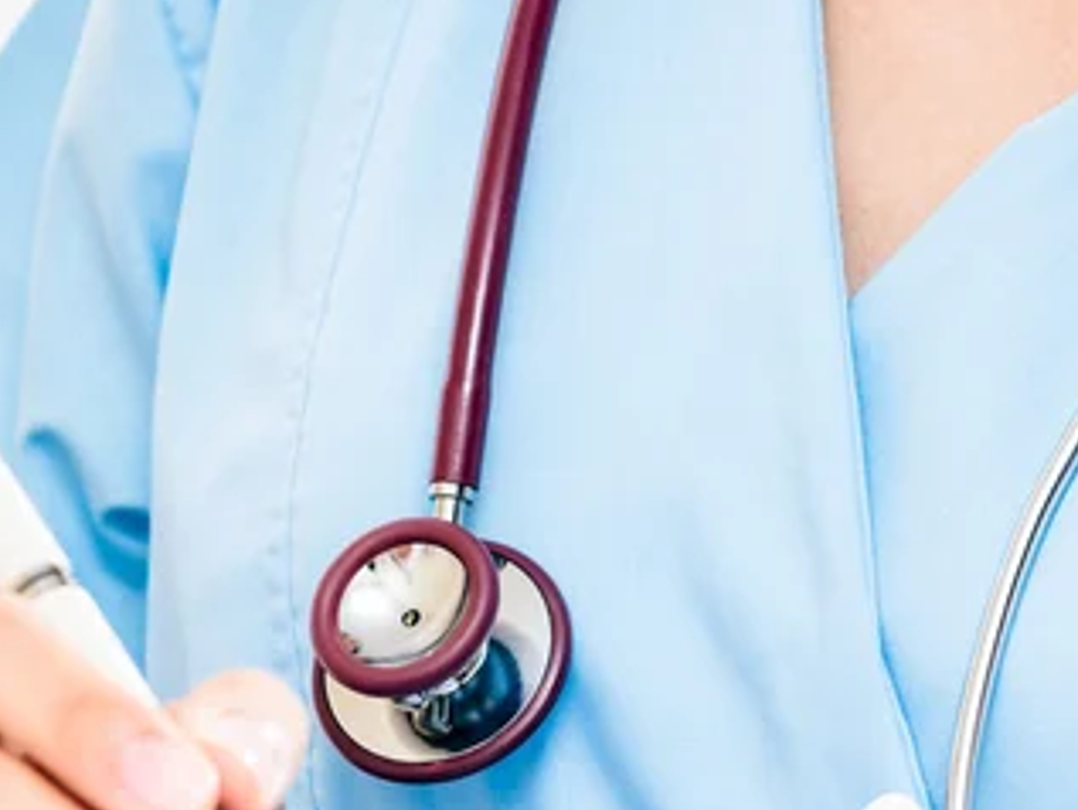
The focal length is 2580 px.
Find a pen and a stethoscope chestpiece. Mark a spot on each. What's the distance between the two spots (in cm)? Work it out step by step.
Pen: at (39, 583), depth ≈ 43.6 cm
Stethoscope chestpiece: at (433, 651), depth ≈ 45.8 cm
Gap in the image plane ≈ 6.6 cm
Depth gap = 45.8 − 43.6 = 2.2 cm
Total distance = √(gap in the image plane² + depth gap²) = √(6.6² + 2.2²) = 7.0 cm
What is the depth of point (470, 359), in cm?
50.4
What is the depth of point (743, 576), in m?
0.487
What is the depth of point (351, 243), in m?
0.540
